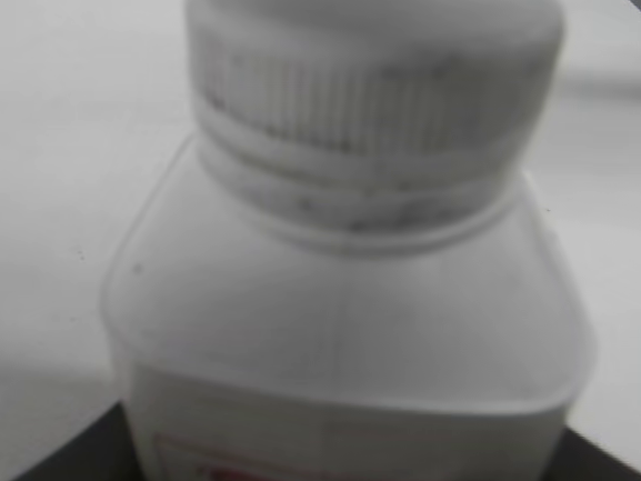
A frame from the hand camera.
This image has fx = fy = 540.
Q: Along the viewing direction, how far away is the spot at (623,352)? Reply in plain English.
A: Close to 6.8 inches.
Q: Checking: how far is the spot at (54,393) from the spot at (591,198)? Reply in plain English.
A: ~8.2 inches
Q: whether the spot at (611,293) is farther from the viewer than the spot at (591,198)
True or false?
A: false
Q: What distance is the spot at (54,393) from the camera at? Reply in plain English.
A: About 5.3 inches.
